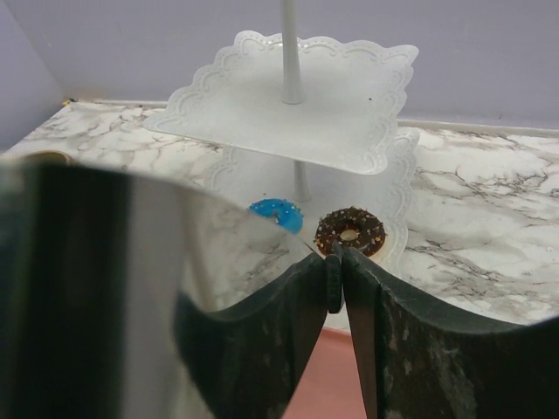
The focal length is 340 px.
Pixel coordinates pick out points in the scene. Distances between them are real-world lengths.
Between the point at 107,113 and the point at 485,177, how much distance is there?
0.614m

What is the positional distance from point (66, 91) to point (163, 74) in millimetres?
262

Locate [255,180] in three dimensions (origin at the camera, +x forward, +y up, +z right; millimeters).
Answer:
(436, 40, -34)

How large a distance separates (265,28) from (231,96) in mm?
218

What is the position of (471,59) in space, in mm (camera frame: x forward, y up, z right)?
(423, 190, 236)

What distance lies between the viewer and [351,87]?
320 mm

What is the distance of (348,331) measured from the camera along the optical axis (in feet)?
0.963

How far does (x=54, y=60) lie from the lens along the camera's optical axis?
652 mm

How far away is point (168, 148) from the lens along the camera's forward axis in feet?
1.700

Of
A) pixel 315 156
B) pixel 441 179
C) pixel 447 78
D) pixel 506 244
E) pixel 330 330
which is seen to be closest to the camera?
pixel 315 156

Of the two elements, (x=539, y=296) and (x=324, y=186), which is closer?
(x=539, y=296)

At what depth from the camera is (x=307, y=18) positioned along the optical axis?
451 mm

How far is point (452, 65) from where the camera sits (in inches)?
17.13

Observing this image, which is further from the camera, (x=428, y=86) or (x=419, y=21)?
(x=428, y=86)

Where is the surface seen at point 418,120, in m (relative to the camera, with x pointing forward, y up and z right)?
(0.484, 0.129, 0.194)

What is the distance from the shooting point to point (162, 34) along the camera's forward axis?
1.770 ft

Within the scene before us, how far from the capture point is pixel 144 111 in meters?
0.606

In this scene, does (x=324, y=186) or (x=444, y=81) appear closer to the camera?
(x=324, y=186)

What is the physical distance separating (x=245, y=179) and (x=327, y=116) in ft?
0.567

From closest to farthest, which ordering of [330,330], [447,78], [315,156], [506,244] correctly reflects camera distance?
1. [315,156]
2. [330,330]
3. [506,244]
4. [447,78]

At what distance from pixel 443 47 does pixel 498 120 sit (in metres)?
0.128

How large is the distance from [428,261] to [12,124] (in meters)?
0.732

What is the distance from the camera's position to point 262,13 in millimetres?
465
